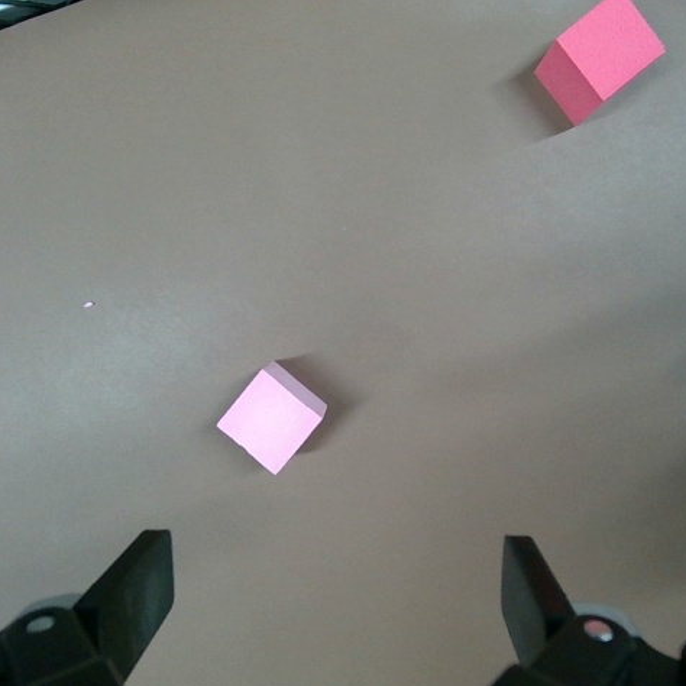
1. How far away along the pointing direction is the pink cube at column 602, row 52 from the gripper fingertips, in inches? Number only.
11
2. Estimate how far the pink cube at column 602, row 52 sits to the left or right of the gripper tips. (in inches)
7 right
